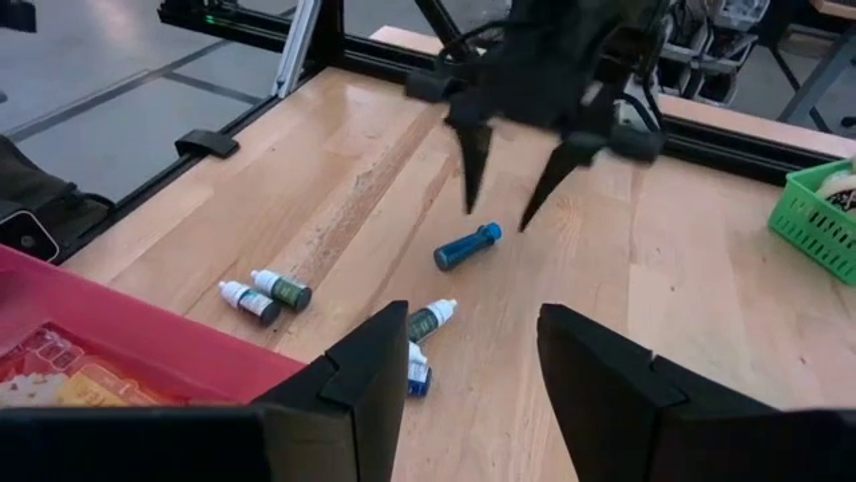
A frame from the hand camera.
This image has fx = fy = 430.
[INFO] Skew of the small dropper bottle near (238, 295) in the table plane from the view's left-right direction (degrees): 25
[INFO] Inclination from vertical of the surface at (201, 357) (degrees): 16
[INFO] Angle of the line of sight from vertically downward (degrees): 45
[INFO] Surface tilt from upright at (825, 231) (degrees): 8
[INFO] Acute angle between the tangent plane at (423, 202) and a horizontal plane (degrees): 0
